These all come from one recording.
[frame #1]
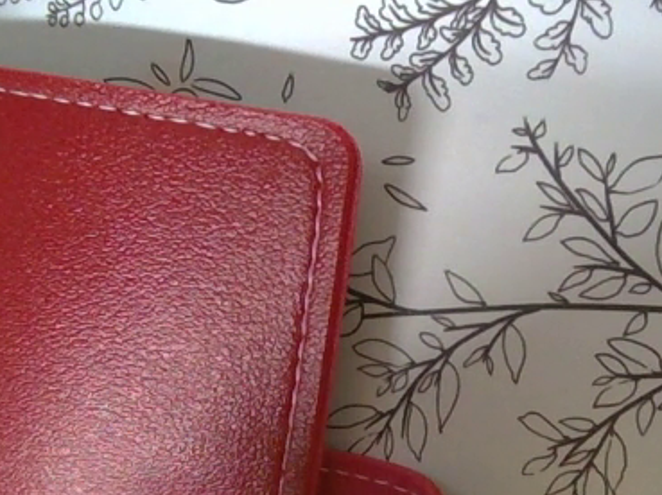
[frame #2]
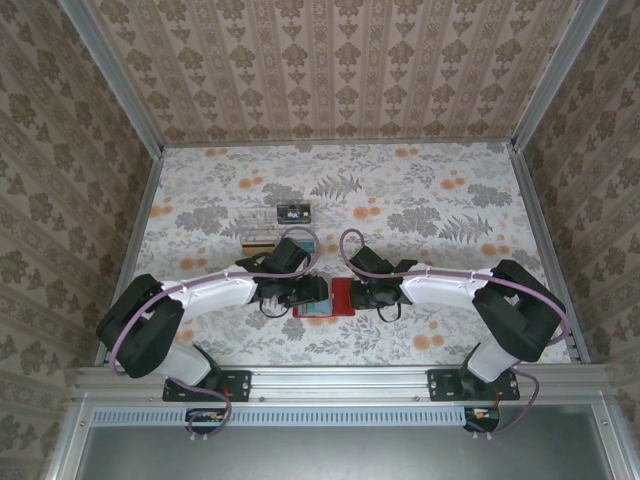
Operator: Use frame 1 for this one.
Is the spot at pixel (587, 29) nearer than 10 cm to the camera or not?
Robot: yes
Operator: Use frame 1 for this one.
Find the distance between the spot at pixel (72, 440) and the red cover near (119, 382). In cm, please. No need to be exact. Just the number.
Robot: 1
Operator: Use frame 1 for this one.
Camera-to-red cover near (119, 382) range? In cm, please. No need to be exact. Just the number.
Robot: 9
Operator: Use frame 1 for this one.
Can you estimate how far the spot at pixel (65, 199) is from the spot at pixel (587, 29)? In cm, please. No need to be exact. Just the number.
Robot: 6
